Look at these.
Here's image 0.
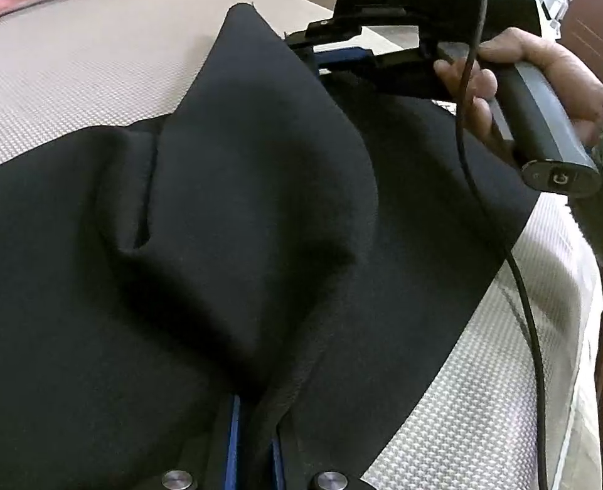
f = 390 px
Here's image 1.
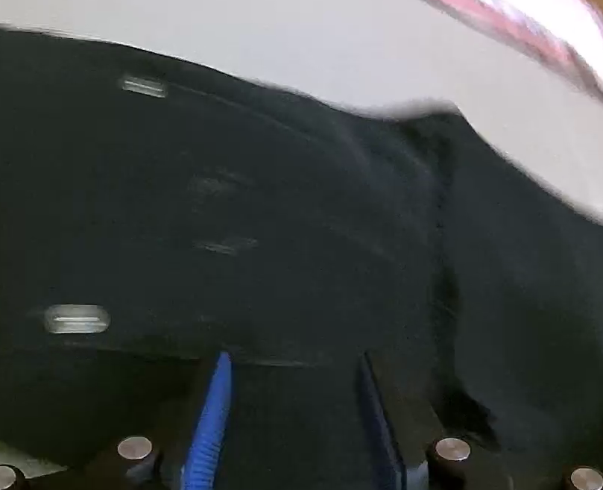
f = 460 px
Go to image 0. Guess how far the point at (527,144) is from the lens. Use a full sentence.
The point at (527,144) has a depth from the camera of 162 mm.
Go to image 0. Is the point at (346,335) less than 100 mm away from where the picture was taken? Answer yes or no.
No
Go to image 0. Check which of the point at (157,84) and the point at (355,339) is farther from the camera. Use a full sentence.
Comparing how far the point at (157,84) and the point at (355,339) are from the camera, the farther is the point at (157,84).
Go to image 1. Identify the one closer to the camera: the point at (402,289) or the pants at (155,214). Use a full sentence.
Of the pants at (155,214) and the point at (402,289), the one nearer the lens is the pants at (155,214).
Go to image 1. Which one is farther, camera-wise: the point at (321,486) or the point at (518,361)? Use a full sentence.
When the point at (321,486) and the point at (518,361) are compared by camera distance, the farther is the point at (518,361).
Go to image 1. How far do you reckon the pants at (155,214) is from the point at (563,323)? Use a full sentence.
distance from the pants at (155,214) to the point at (563,323) is roughly 251 mm
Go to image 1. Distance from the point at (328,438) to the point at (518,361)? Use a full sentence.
From the point at (518,361) to the point at (328,438) it is 125 mm.
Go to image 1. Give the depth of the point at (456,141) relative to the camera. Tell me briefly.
The depth of the point at (456,141) is 294 mm.
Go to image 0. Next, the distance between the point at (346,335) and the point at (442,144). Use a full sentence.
The point at (346,335) and the point at (442,144) are 191 mm apart.
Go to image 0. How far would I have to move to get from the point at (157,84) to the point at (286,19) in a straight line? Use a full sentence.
The point at (157,84) and the point at (286,19) sit about 230 mm from each other.
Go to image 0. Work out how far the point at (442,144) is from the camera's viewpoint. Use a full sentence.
The distance from the camera to the point at (442,144) is 273 mm.
